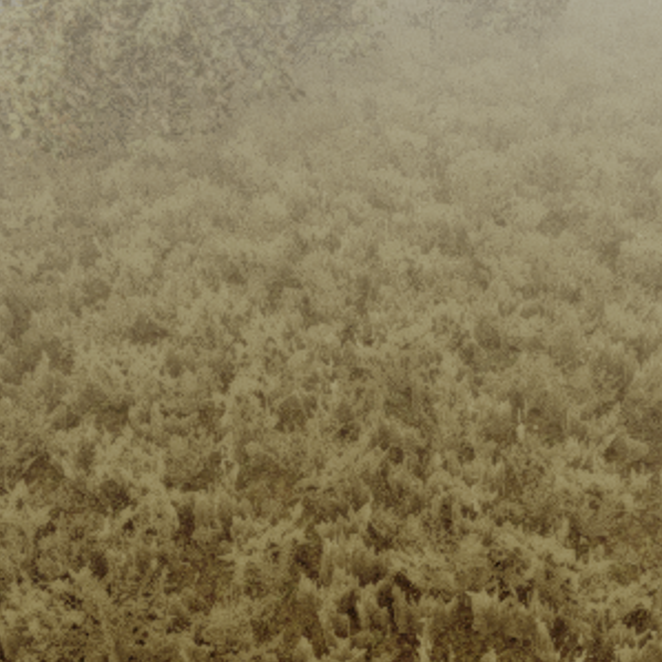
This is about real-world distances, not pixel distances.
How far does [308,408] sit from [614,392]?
7.86 ft

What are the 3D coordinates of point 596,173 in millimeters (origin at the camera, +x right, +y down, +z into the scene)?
(3023, -1804, 7794)

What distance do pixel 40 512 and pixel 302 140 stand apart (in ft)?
20.3

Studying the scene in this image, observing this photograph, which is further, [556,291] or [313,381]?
[556,291]

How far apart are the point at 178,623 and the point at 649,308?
4496mm

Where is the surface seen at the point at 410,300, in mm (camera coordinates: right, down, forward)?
(758, -313, 6622)

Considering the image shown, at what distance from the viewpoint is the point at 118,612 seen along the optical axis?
4.13m

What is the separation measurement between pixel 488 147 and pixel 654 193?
2334 mm

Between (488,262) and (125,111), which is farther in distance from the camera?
(125,111)

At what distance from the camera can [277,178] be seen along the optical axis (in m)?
8.40

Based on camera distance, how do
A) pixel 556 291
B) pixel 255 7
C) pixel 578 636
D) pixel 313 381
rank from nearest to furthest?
1. pixel 578 636
2. pixel 313 381
3. pixel 556 291
4. pixel 255 7

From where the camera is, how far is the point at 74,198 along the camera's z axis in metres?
8.29

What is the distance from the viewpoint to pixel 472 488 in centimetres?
483

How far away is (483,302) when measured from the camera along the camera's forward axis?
6330 millimetres

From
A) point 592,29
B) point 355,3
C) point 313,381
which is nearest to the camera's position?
point 313,381

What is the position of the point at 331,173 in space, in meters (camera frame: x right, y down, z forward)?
(0.01, -1.94, 8.50)

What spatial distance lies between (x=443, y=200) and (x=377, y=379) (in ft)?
12.3

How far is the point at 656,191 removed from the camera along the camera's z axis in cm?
784

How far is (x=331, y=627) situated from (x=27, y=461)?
2.59m

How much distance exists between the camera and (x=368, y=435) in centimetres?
523

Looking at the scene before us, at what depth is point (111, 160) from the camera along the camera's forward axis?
969 cm

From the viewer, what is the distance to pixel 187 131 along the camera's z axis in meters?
9.27

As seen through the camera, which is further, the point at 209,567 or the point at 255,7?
the point at 255,7
